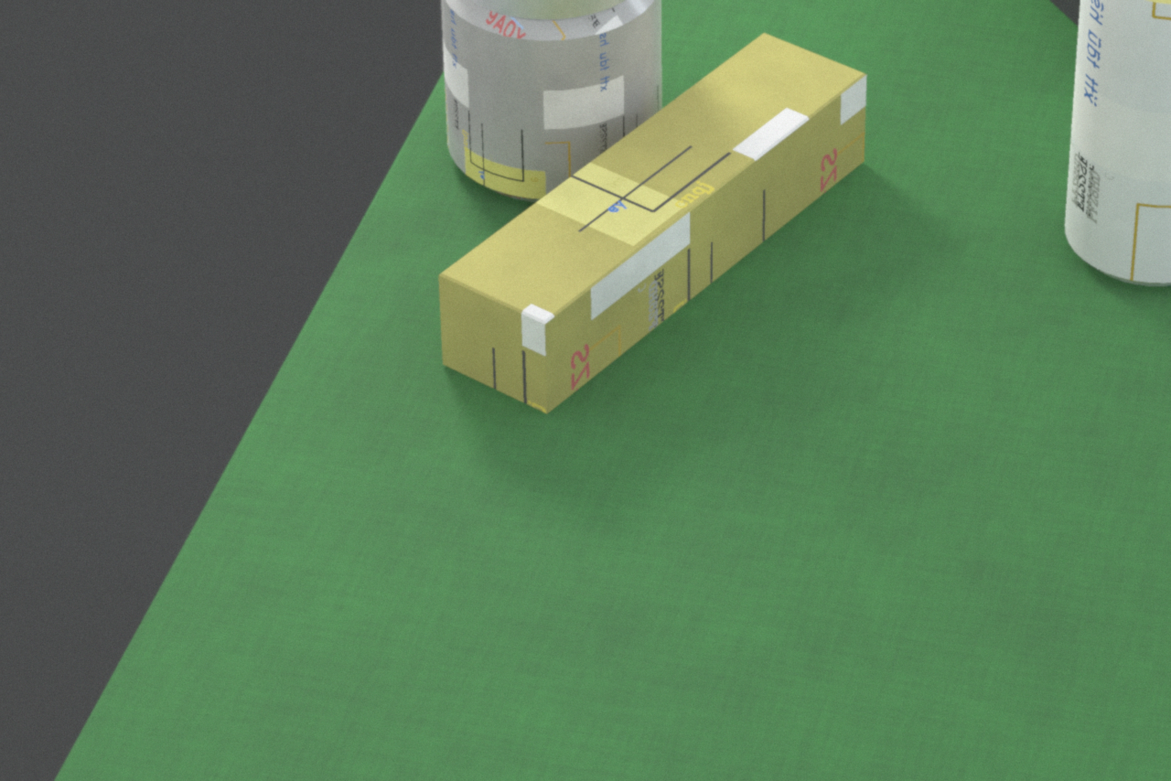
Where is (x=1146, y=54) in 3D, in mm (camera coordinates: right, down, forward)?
(194, -116, 1420)

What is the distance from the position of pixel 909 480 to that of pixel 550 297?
0.456 ft

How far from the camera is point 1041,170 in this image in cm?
154.4

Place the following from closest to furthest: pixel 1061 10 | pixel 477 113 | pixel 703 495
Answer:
pixel 703 495 < pixel 477 113 < pixel 1061 10

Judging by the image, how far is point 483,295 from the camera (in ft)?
4.66

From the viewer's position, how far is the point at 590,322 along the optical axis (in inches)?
56.36

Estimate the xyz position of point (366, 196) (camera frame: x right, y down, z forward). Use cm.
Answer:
(-16.9, -15.0, 317.2)

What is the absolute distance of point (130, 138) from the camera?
3239 millimetres

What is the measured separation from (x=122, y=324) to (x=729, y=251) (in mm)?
1604

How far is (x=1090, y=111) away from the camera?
145.2cm

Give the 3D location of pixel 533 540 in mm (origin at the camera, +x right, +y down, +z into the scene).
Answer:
(-17, 50, 1379)

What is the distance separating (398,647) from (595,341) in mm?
157

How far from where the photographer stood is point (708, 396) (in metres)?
1.44

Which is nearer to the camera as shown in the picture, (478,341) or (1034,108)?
(478,341)

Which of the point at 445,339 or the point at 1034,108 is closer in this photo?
the point at 445,339

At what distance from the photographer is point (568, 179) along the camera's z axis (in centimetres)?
147.4

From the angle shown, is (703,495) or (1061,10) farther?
(1061,10)

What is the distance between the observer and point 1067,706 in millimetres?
1310

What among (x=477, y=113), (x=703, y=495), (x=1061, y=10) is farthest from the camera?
(x=1061, y=10)

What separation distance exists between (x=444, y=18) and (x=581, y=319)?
15.0 cm

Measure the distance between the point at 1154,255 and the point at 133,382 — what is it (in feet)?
5.29

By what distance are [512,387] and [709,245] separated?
97 mm

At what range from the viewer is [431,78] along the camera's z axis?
10.828 ft
